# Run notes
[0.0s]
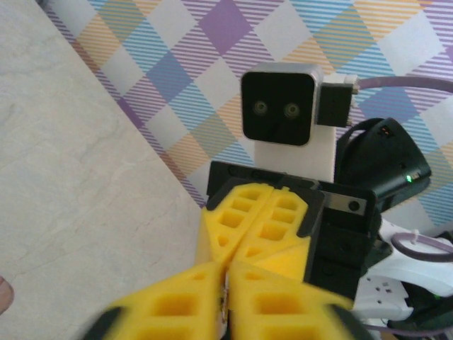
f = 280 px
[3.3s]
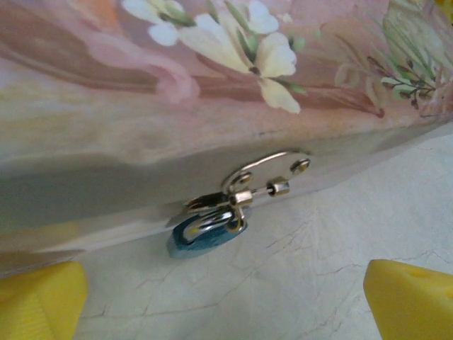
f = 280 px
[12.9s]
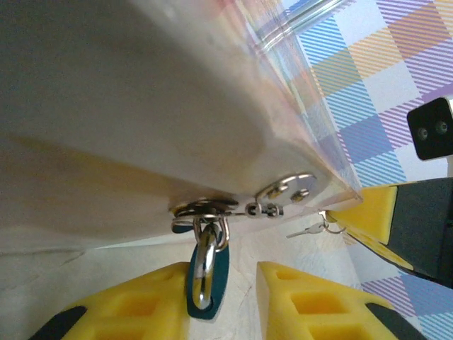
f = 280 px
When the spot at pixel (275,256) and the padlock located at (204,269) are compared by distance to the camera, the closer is the padlock located at (204,269).
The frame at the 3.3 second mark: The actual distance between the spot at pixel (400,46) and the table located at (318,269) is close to 4.2 inches.
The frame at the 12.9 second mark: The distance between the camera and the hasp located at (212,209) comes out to 3.2 inches.
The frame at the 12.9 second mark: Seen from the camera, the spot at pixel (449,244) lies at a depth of 6.4 inches.
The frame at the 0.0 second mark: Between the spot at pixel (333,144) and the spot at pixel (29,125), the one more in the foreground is the spot at pixel (333,144).
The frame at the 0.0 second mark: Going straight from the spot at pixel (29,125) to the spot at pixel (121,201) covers 7.4 inches.
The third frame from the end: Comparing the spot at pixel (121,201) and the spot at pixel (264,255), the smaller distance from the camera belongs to the spot at pixel (264,255).
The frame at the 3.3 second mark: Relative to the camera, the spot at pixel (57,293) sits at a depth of 3.1 inches.
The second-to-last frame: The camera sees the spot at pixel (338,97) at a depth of 2.5 inches.
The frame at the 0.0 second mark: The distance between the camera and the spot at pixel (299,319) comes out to 2.3 inches.
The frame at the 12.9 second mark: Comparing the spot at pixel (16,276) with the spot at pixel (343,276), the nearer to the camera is the spot at pixel (16,276).
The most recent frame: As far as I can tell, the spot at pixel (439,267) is 6.3 inches from the camera.
